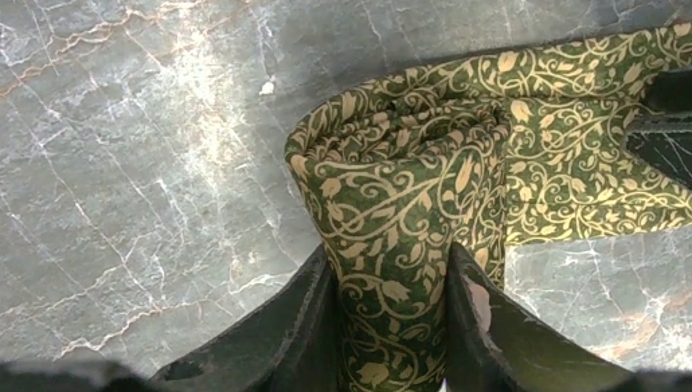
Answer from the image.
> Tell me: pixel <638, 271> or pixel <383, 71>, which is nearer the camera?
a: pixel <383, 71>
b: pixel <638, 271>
a
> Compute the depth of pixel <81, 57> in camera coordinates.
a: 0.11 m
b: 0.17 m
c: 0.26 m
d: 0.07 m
b
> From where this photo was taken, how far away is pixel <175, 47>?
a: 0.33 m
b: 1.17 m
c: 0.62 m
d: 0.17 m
d
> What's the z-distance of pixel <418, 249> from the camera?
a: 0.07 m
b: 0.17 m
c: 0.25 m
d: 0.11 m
d
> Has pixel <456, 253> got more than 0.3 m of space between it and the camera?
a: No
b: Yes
a
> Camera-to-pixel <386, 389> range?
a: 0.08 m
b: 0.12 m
b
